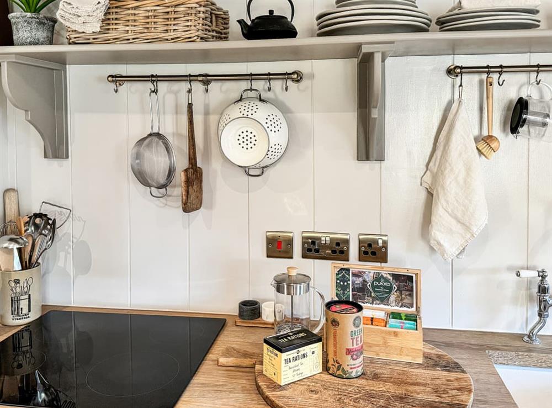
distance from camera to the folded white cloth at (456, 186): 7 feet.
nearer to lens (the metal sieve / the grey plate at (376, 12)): The grey plate.
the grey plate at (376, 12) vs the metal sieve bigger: The metal sieve.
